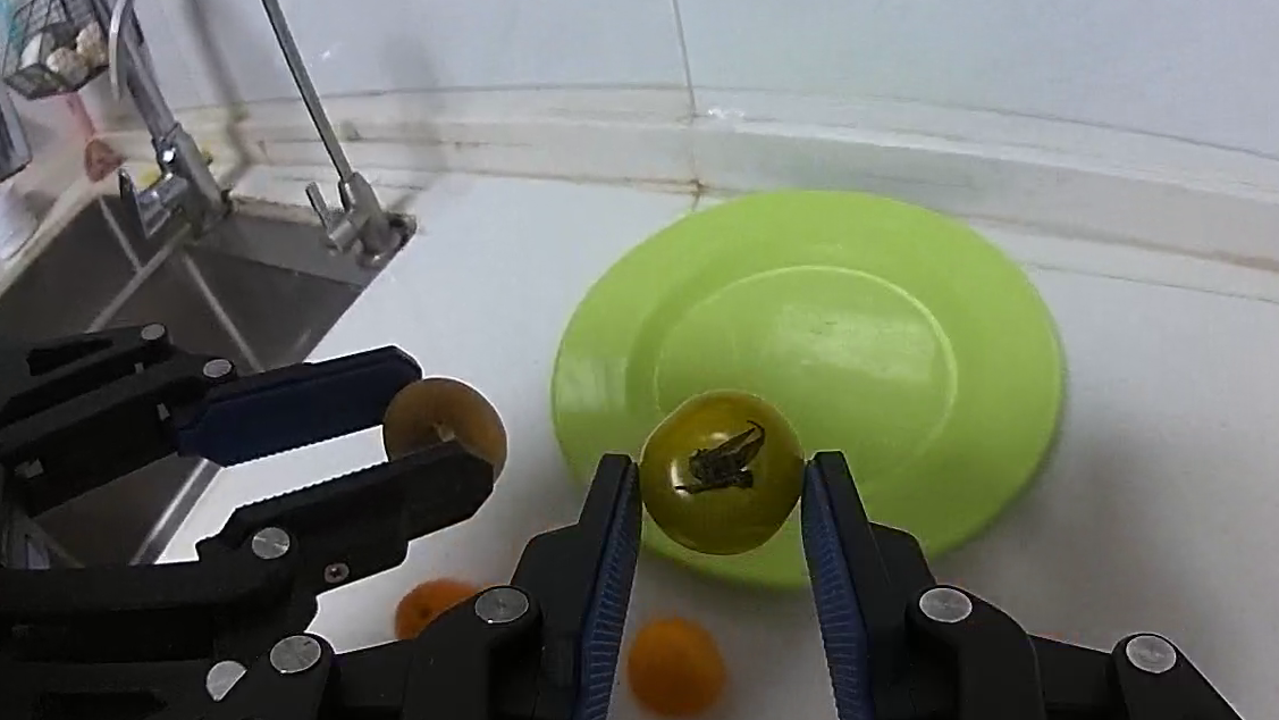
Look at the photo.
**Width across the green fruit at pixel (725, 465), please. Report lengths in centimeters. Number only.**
2.6

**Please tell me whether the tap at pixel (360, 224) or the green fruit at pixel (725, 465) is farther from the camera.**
tap

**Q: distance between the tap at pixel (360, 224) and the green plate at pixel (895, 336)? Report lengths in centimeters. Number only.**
34.8

